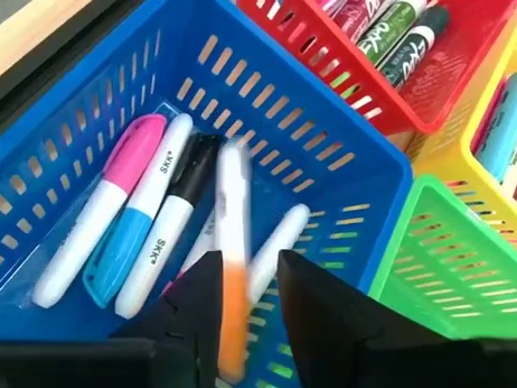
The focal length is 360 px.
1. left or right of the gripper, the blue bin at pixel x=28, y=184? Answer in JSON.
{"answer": "left"}
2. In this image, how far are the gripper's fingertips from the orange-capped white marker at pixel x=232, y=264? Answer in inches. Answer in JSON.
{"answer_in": 0.9}
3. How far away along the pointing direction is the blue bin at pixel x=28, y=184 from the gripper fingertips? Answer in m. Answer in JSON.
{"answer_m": 0.011}
